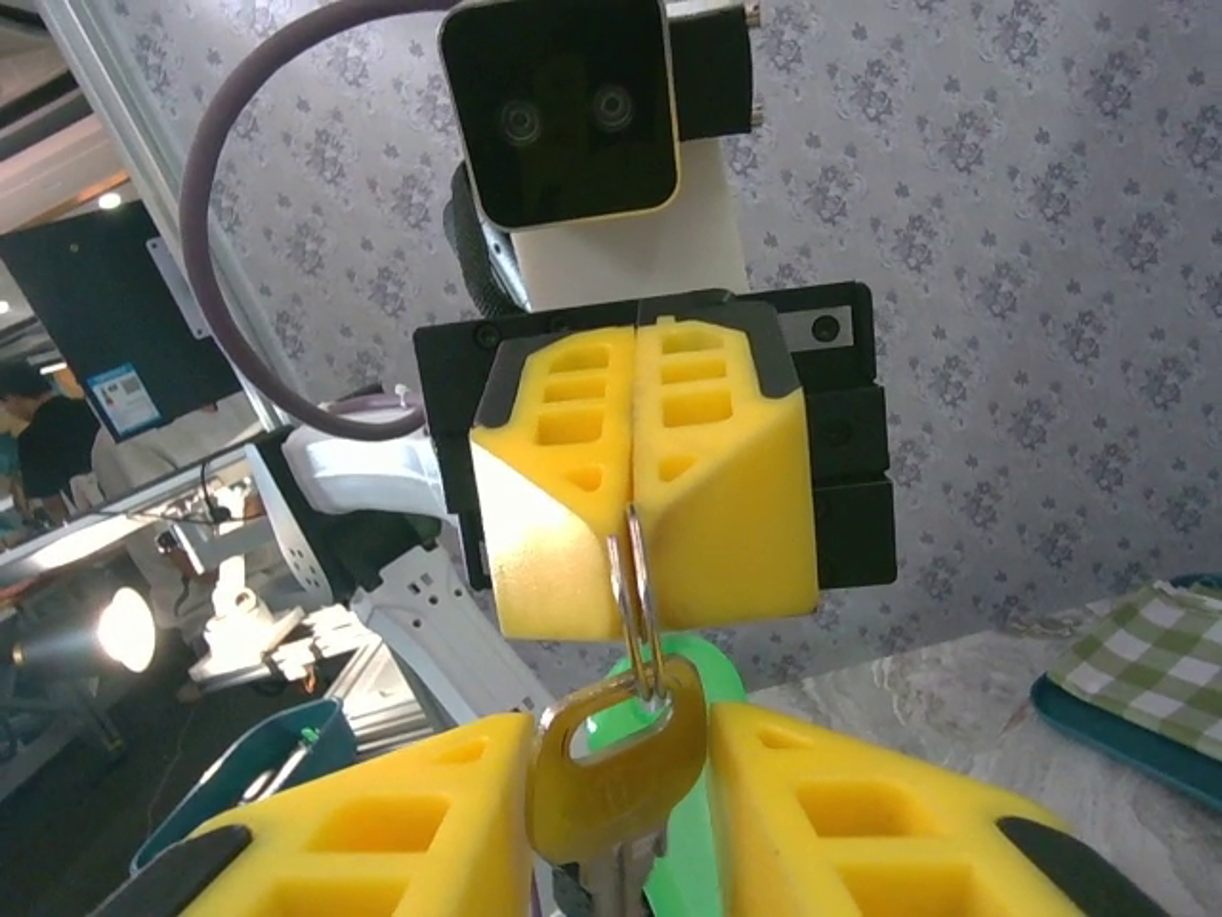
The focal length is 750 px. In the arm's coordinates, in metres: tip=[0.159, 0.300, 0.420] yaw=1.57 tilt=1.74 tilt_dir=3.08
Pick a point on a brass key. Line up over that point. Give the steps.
Brass key: at (602, 774)
Where the gripper would land: (631, 766)
Gap right in the image ≈ -0.003 m
Gap up in the image ≈ -0.004 m
Image right, in the arm's axes = (cos(yaw), sin(yaw)) = (cos(1.57), sin(1.57)) = (0.001, 1.000)
Image up, in the arm's axes = (-sin(yaw), cos(yaw)) = (-1.000, 0.001)
Move = gap right × image right + gap up × image up = -0.003 × (0.001, 1.000) + (-0.004) × (-1.000, 0.001) = (0.004, -0.003) m
Target = tip + move = (0.159, 0.300) + (0.004, -0.003) = (0.163, 0.297) m
Distance to move = √(0.004² + (-0.003)²) = 0.005 m
Lined up before moving (within 0.02 m)? 0.005 < 0.02, so yes
